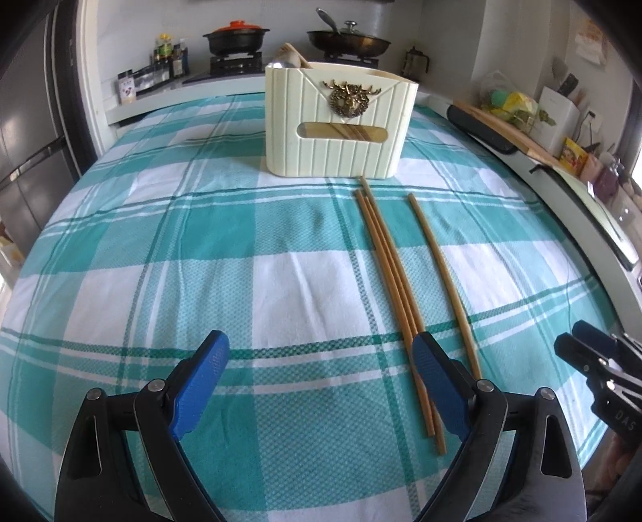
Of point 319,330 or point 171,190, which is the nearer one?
point 319,330

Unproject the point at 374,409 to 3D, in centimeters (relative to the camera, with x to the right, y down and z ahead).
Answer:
(3.2, 8.1, 12.1)

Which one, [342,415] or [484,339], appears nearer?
[342,415]

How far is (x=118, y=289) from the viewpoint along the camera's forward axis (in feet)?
0.501

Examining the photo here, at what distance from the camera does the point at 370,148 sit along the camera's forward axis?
24.4cm

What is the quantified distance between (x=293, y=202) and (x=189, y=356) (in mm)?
164

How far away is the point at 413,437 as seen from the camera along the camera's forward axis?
0.109 m

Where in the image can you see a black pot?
[237,38]

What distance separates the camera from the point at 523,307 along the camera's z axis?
0.174 meters

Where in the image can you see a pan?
(349, 40)

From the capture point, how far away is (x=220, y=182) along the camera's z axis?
0.250m

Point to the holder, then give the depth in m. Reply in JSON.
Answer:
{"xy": [341, 124], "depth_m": 0.221}

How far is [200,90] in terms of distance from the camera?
19.34 inches

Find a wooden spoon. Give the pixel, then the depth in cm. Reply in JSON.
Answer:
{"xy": [295, 54], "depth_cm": 22.6}

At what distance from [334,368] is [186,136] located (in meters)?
0.426

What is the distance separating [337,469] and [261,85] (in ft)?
2.456

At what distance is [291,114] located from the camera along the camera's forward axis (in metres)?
0.207

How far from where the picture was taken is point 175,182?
0.249m

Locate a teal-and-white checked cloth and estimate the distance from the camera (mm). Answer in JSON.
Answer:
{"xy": [168, 249], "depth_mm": 183}

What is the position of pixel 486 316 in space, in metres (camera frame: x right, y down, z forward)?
(0.137, 0.041, 0.166)

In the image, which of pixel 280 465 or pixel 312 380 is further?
pixel 312 380

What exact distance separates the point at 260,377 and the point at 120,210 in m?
0.249
